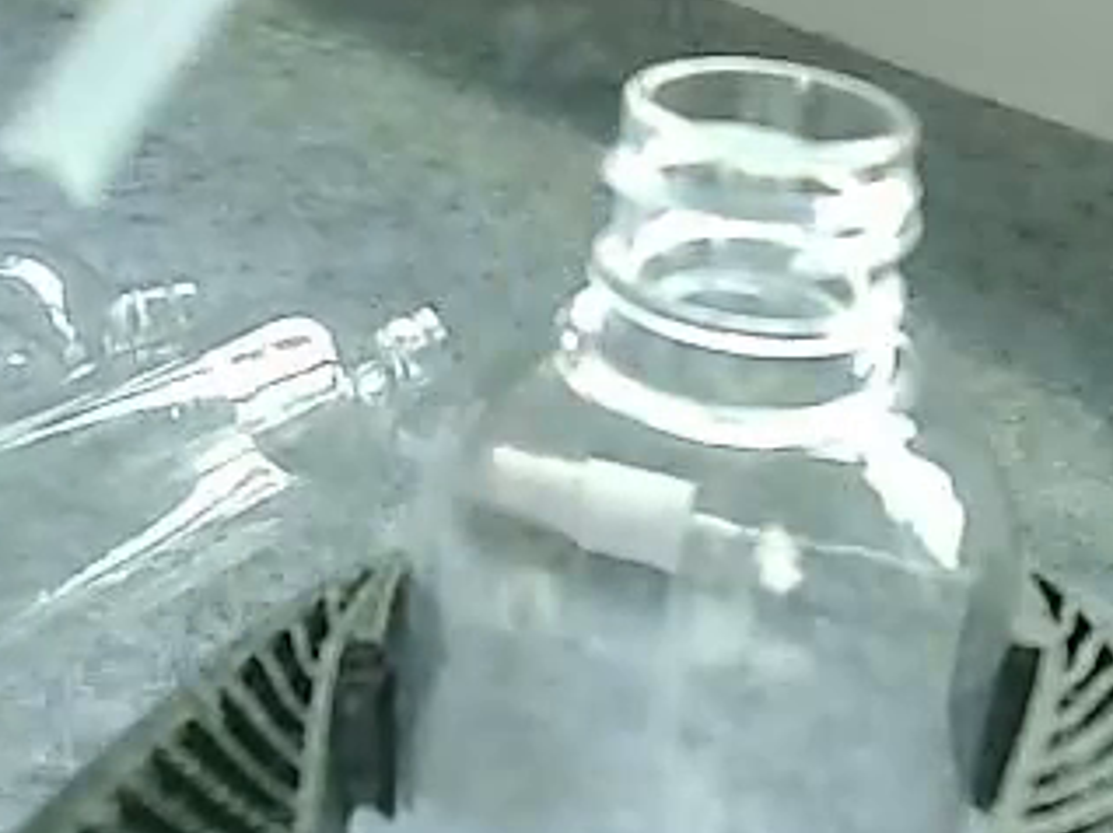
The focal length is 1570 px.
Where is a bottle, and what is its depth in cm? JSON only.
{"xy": [712, 610], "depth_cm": 9.9}
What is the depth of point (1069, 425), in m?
0.35
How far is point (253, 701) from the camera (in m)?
0.10
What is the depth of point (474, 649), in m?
0.11
